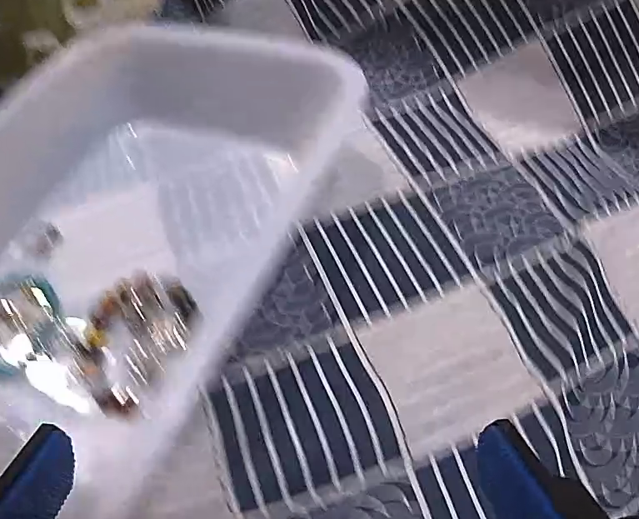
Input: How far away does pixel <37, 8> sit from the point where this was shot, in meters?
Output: Pixel <37, 8> appears at a camera distance of 0.298 m.
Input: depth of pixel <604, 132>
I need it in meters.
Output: Pixel <604, 132> has a depth from the camera of 0.322 m.
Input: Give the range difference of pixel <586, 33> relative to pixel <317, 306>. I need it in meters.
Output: Along the optical axis, pixel <586, 33> lies beyond pixel <317, 306> by 0.043 m.
